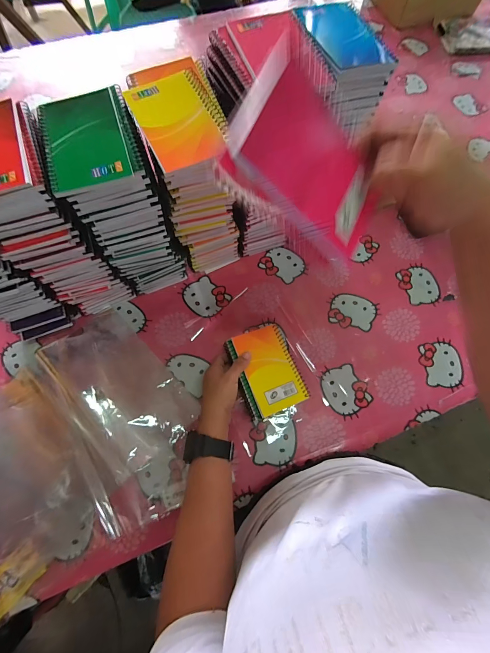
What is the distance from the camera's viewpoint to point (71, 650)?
0.997 meters

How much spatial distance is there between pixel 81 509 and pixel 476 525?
46.8 centimetres

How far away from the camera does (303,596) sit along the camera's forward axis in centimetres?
18.2

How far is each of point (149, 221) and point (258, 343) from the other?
0.237 m

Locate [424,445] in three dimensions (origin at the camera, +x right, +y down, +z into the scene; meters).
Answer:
(0.761, 0.507, 1.206)

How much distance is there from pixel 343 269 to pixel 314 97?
389 mm

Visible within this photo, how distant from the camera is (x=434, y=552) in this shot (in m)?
0.180

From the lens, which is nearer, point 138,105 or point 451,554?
point 451,554

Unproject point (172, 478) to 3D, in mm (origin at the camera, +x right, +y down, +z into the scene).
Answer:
(-110, 230, 430)

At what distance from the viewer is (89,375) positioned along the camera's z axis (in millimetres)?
471

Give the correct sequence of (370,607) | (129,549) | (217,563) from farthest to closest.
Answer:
(129,549) → (217,563) → (370,607)

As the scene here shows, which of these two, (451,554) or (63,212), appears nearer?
(451,554)

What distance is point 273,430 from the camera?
1.497 feet

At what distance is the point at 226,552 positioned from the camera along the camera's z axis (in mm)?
319

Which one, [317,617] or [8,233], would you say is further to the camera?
[8,233]

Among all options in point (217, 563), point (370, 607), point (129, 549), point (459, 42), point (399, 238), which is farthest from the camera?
point (459, 42)

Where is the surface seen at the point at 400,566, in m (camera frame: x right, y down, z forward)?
(0.099, 0.153, 0.181)

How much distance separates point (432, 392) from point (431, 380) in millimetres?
21

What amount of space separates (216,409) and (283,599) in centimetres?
22.7

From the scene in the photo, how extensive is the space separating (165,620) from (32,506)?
0.851 feet

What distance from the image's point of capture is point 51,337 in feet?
1.597

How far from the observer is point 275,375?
447 mm

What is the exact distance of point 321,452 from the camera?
446 mm
